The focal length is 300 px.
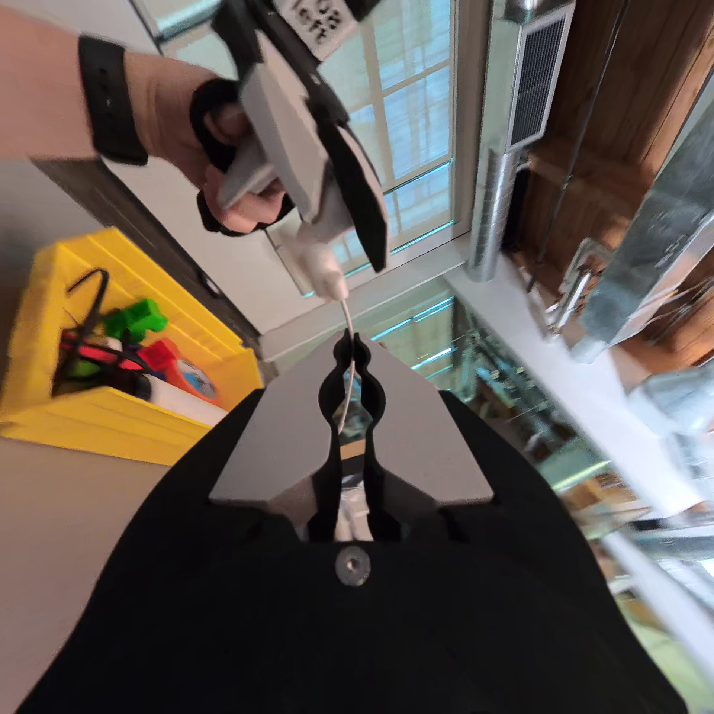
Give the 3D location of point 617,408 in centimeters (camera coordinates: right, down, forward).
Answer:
(216.6, 43.2, 249.4)

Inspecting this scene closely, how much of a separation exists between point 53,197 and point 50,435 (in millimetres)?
363

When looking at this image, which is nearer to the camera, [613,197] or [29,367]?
[29,367]

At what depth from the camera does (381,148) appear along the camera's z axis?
2.760 metres

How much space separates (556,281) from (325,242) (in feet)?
12.694

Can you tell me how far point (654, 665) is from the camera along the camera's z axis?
43 millimetres

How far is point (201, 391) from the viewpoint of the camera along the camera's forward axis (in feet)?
1.609

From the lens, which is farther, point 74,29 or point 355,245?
point 355,245

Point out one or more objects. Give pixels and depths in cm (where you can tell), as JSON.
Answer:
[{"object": "thin white cable", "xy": [352, 368]}, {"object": "plug", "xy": [323, 270], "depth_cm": 12.5}, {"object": "yellow bin", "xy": [116, 428], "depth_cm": 27.0}]

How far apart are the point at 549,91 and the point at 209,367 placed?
273.8cm

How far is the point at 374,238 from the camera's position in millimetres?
144

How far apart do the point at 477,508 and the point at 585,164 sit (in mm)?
3272

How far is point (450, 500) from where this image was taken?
0.210 ft

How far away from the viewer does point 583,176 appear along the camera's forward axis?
7.534 ft

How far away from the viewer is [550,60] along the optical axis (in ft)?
6.016

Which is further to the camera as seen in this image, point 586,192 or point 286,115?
point 586,192

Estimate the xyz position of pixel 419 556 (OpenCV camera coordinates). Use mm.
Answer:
(11, 34, 51)

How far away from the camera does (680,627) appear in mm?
2649
